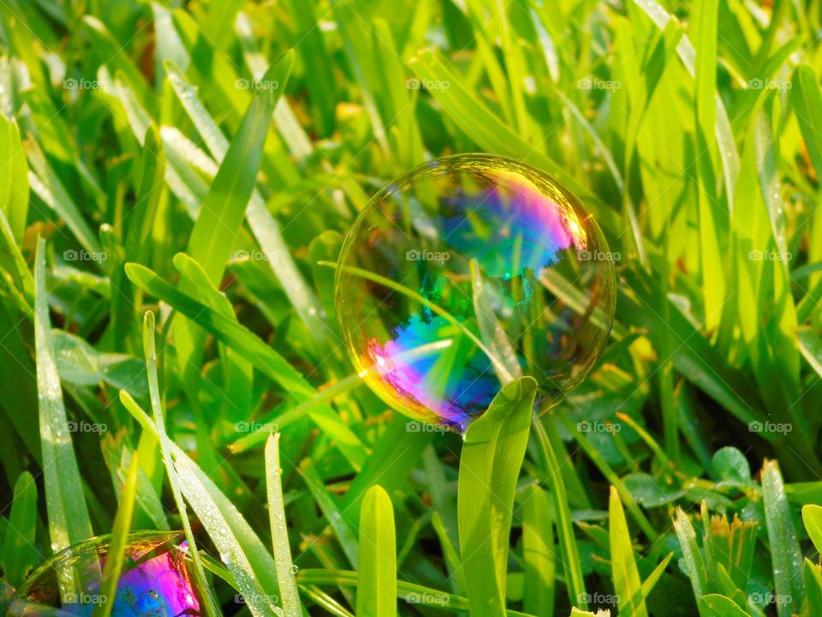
What's the distance to the bubble surface film near (x=473, y=288) from the camera position?
Answer:
That's 21.0 cm.
Range to the curved grass blade near (x=55, y=428)?
Answer:
I'd estimate 20.7 cm.
How far does the camera sit from the blade of grass in front of bubble near (x=562, y=519)?
Answer:
Estimated at 19.9 cm.
Find the depth of the spot at pixel (x=469, y=164).
Answer:
About 21.4 cm.
In the actual world, the curved grass blade near (x=55, y=428) is how far from the blade of grass in front of bubble near (x=562, y=519)?
Answer:
Roughly 8.3 cm.
How far away does the spot at pixel (x=658, y=494) sit from the point where this was shot?
Answer:
21.9 cm, roughly.
Estimate the camera's range to the spot at pixel (x=653, y=486).
Answer:
It's 22.1 cm away.
How far would I have to move to get from the bubble surface film near (x=473, y=288) to the spot at pixel (x=658, y=494) in a straight line?
Answer:
Roughly 4.9 cm in a straight line.
